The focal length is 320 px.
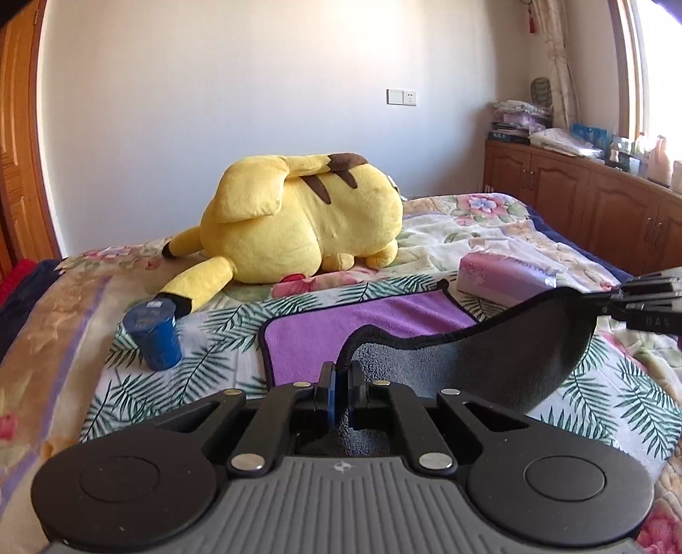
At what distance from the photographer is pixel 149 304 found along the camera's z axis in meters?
0.33

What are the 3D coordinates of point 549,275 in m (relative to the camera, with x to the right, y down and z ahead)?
(0.314, -0.030, 0.412)

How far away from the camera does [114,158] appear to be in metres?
1.14

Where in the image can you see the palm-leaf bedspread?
[128, 384]

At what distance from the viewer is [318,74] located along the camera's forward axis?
125.6 centimetres

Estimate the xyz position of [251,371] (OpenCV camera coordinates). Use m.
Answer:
(-0.103, 0.085, 0.337)

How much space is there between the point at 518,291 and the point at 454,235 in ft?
1.22

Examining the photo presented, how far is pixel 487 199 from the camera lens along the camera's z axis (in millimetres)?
964

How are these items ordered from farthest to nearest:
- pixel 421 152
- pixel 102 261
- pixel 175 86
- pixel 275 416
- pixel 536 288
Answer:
1. pixel 421 152
2. pixel 175 86
3. pixel 102 261
4. pixel 536 288
5. pixel 275 416

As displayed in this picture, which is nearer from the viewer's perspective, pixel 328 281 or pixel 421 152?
pixel 328 281

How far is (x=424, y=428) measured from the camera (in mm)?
73

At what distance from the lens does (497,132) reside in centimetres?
154.6

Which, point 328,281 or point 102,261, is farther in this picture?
point 102,261

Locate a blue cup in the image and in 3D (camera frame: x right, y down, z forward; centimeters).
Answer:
(152,337), at (-21.1, 4.6, 30.3)

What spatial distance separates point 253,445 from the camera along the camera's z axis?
6.5 centimetres

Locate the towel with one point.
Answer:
(365, 319)

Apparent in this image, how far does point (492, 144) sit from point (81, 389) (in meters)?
2.07

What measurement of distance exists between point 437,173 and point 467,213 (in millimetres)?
922

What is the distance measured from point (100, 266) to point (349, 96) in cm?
134.4

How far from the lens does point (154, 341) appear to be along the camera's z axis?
30.7 centimetres
